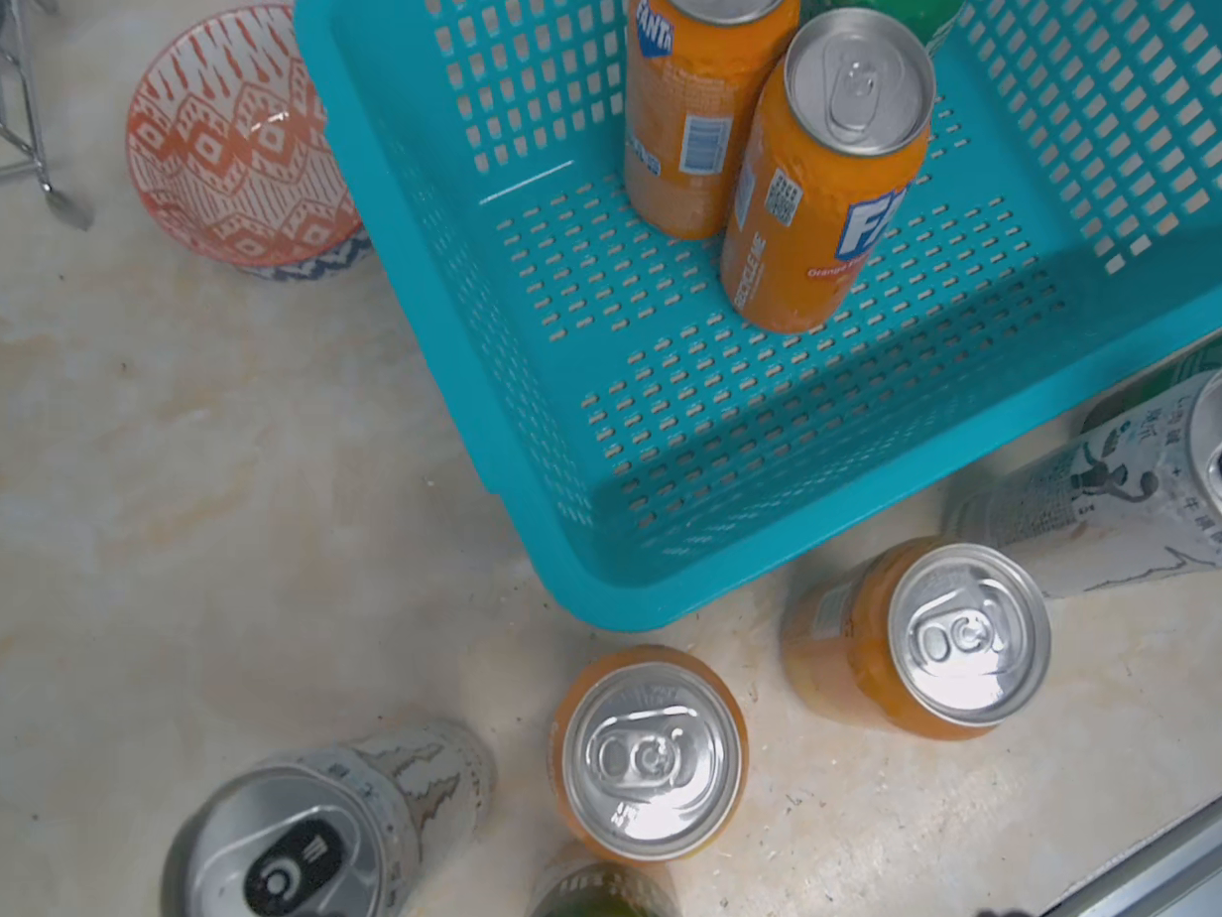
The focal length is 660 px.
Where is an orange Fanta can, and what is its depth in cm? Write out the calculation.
Pixel: (838, 135)
Edge pixels: (748, 147), (904, 196)
Span in pixels = √((904 - 748)² + (196 - 147)²) = 164 px
Actual span ≈ 6.0 cm
Distance = focal length · actual span / span in pixels = 660 · 6.0 / 164 = 24.1 cm
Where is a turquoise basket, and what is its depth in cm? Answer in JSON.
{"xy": [1149, 177], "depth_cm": 30.8}
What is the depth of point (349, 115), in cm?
23.5
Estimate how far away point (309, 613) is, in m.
0.31
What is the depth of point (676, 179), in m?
0.30
